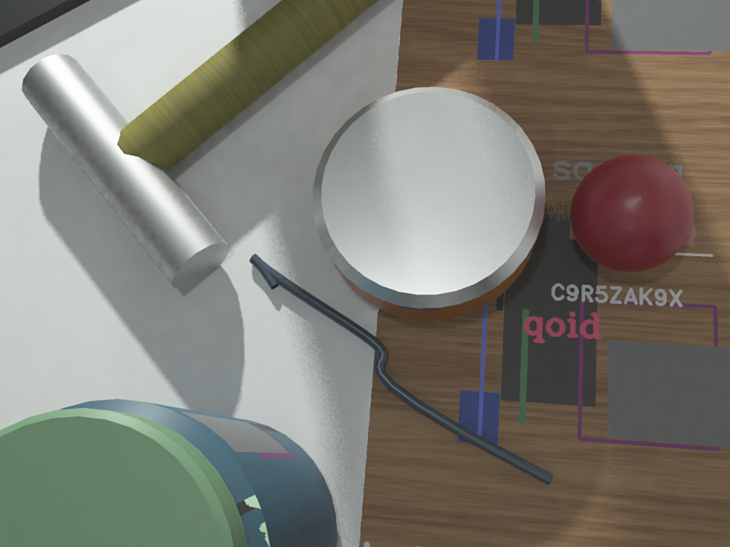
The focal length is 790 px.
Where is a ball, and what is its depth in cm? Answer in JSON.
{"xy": [632, 213], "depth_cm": 26.7}
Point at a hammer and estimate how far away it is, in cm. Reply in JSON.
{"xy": [177, 127], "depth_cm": 31.3}
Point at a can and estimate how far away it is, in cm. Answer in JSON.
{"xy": [429, 202], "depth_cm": 28.2}
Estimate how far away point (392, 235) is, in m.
0.281
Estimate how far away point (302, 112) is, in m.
0.334
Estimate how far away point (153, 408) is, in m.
0.198
